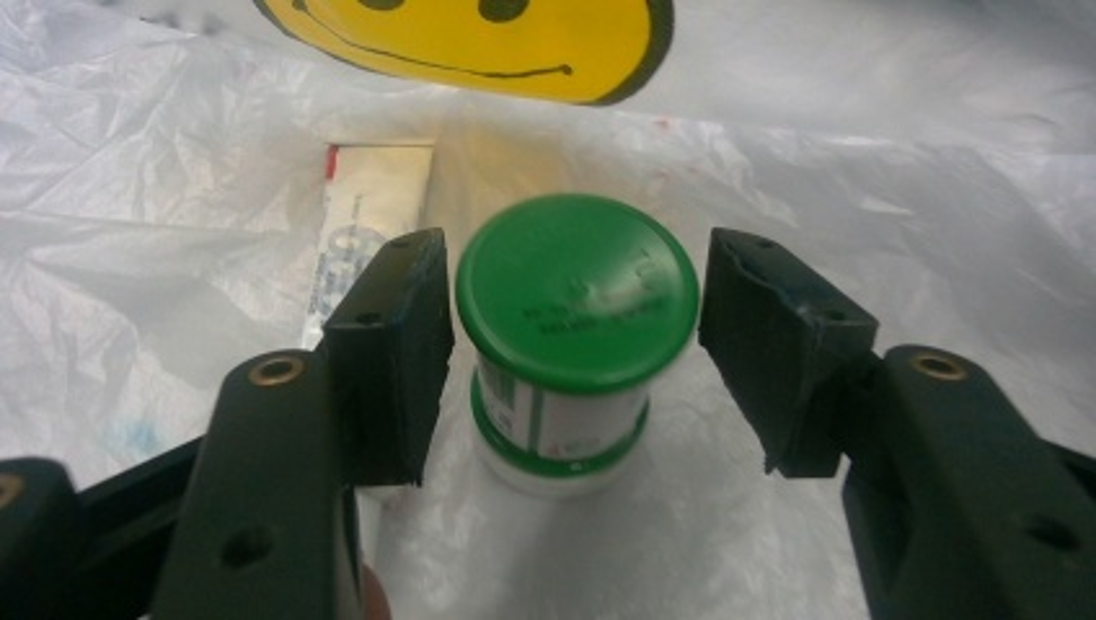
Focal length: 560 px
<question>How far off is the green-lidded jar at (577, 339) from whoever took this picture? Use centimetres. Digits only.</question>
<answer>8.6</answer>
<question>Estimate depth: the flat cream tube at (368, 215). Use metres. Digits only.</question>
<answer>0.145</answer>
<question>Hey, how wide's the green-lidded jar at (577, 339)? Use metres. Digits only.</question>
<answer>0.034</answer>
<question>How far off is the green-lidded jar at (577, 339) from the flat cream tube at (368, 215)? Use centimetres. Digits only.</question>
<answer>8.3</answer>
